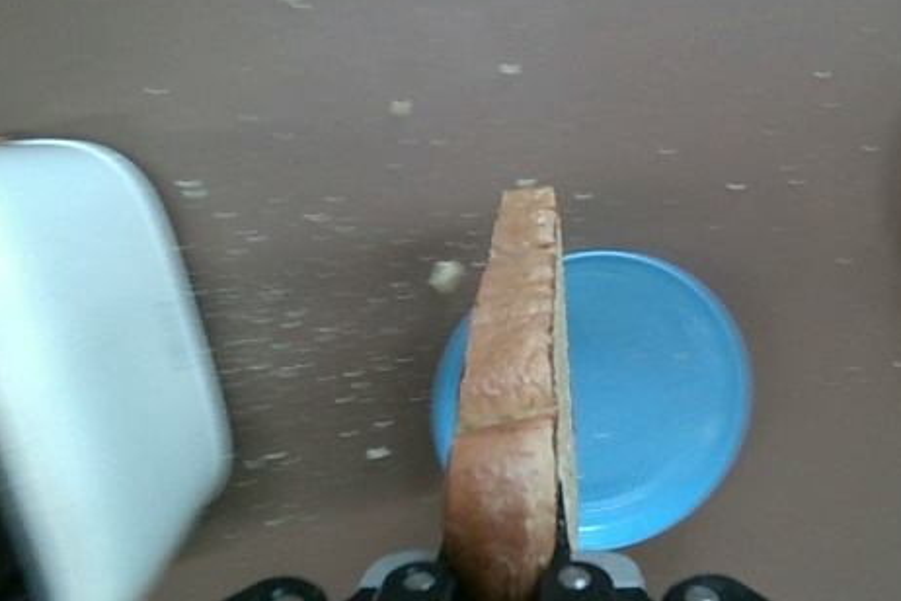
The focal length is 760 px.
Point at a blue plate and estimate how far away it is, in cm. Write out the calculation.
Location: (660, 361)
Endpoints: (654, 258), (668, 527)
Span in the image = sqrt((668 - 654)^2 + (527 - 258)^2) = 269 px
Actual span ≈ 17.8 cm
Depth = focal length * actual span / span in the image = 760 * 17.8 / 269 = 50.3 cm
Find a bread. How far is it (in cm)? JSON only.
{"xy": [511, 455], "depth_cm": 12.5}
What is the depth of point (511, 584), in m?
0.12
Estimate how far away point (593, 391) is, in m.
0.49
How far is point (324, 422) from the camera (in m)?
0.47
